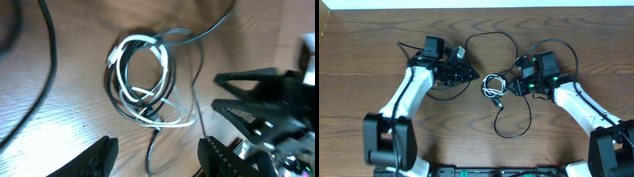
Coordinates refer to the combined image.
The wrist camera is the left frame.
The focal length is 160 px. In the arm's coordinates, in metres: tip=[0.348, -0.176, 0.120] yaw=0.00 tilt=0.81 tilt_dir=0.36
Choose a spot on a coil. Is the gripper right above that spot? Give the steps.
Coil: at (142, 84)
Spot straight below the gripper: (81, 102)
Gap right in the picture ~ 0.088 m
Gap up in the picture ~ 0.011 m
Picture right, in the arm's axes = (cos(yaw), sin(yaw)) = (cos(0.00), sin(0.00)) = (1.000, 0.000)
Picture up, in the arm's axes = (-sin(yaw), cos(yaw)) = (0.000, 1.000)
Move = gap right * picture right + gap up * picture up = 0.088 * (1.000, 0.000) + 0.011 * (0.000, 1.000) = (0.088, 0.011) m
New position = tip + move = (0.348, -0.176) + (0.088, 0.011) = (0.436, -0.165) m
Distance to move = sqrt(0.088**2 + 0.011**2) = 0.089 m
Lined up (within 0.02 m)? 0.089 >= 0.02, so no
